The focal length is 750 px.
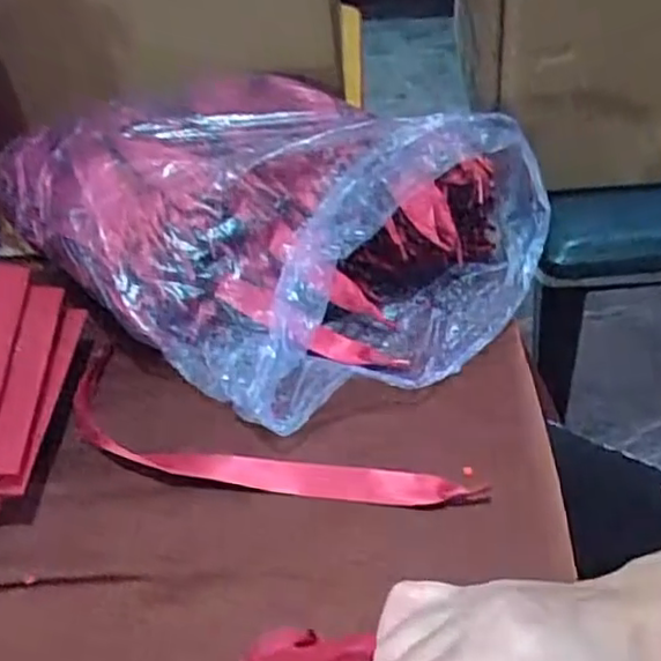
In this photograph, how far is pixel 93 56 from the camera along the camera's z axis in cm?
74.1

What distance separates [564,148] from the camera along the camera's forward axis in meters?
0.641

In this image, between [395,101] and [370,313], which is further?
[395,101]

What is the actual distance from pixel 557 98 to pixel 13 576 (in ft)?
1.684

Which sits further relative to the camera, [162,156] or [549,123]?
[549,123]

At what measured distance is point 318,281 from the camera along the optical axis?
478 mm

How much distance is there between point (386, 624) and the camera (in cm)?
28.6

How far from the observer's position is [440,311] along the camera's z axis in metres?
0.504

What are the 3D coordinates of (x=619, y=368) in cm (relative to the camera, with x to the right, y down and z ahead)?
(41.7, 5.4, 108.2)

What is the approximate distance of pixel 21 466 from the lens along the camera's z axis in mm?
416

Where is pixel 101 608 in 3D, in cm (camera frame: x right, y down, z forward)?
(-11.8, 14.3, 38.8)

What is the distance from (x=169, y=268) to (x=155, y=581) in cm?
19.2

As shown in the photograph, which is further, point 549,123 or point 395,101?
point 395,101

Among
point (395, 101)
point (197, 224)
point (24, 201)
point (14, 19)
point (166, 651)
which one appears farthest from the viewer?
point (395, 101)

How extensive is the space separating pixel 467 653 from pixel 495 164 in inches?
14.10

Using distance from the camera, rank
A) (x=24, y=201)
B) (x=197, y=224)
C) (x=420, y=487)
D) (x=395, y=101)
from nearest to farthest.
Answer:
1. (x=420, y=487)
2. (x=197, y=224)
3. (x=24, y=201)
4. (x=395, y=101)

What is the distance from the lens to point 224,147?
531 millimetres

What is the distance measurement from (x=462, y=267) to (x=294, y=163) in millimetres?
140

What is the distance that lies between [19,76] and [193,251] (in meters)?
0.416

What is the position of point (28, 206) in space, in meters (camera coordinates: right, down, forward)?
(-0.236, -0.097, 0.583)

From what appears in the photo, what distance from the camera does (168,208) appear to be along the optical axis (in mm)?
489

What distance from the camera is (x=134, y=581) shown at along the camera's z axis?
0.394m

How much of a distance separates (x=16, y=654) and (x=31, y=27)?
58.9cm
